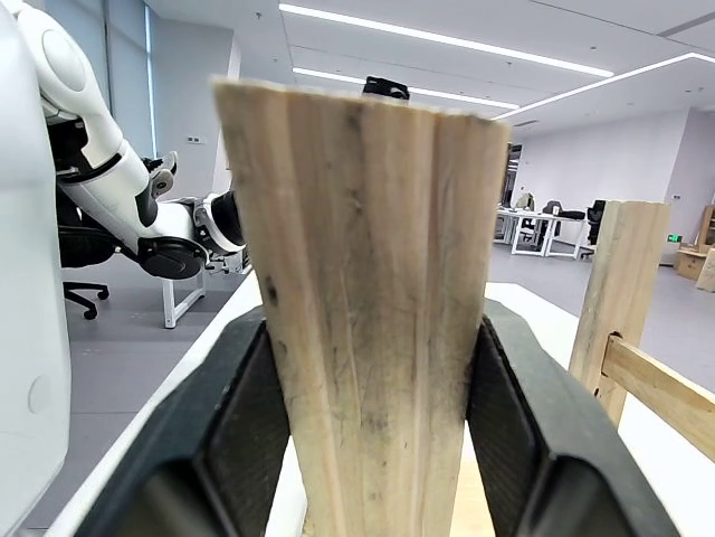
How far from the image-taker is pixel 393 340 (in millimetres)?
70

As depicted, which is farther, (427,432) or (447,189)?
(427,432)

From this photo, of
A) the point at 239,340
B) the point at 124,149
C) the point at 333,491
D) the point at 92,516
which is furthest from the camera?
the point at 124,149

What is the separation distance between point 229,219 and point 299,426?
0.38 metres

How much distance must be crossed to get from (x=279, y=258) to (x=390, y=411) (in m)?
0.04

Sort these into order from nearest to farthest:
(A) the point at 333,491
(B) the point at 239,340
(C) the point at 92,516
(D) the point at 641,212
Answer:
(C) the point at 92,516, (B) the point at 239,340, (A) the point at 333,491, (D) the point at 641,212

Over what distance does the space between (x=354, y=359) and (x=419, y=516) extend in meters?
0.06

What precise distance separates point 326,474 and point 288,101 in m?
0.08

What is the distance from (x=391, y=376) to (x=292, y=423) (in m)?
0.03

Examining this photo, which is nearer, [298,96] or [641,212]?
[298,96]

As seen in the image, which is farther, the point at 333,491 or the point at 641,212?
the point at 641,212

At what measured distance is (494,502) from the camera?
0.07 metres

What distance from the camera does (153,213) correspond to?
1.194 feet

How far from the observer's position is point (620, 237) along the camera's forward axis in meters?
0.19

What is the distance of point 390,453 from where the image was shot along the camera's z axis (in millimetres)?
83

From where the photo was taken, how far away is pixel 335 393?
75 millimetres

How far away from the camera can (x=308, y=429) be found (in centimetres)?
8.0

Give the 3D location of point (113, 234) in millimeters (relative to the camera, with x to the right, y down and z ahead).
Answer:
(-269, -52, 354)

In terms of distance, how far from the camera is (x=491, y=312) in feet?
0.25

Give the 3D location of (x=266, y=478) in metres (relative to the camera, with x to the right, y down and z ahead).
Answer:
(-0.021, 0.039, 0.068)

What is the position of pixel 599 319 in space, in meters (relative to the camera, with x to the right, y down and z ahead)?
(0.142, 0.022, 0.212)

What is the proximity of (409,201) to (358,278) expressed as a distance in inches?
0.66

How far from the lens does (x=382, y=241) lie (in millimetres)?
62
